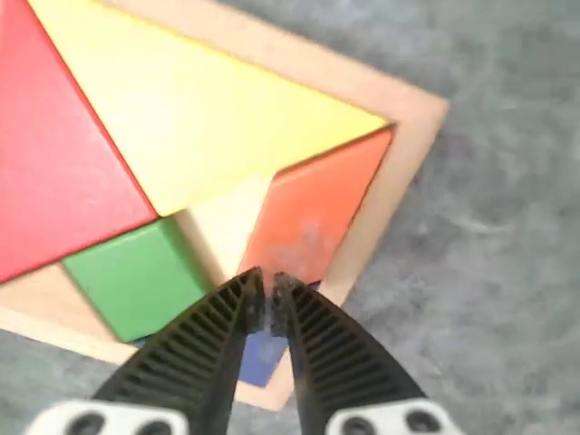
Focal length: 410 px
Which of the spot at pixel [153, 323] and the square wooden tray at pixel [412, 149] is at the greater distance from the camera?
The spot at pixel [153, 323].
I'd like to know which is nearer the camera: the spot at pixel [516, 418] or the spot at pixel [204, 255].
The spot at pixel [204, 255].
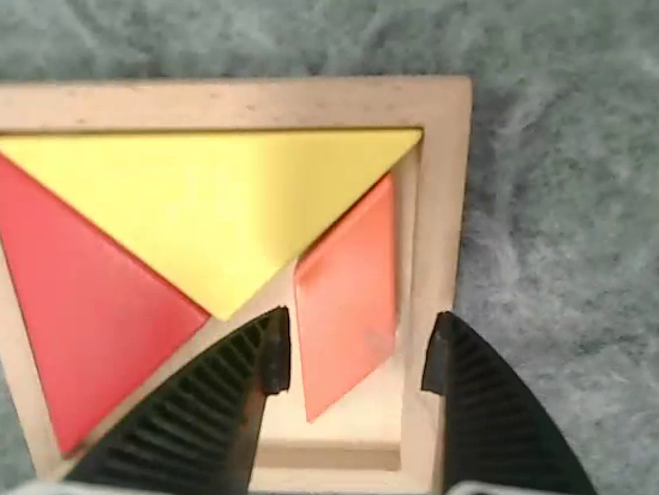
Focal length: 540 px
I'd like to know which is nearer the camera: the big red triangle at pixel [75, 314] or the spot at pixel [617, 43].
The spot at pixel [617, 43].
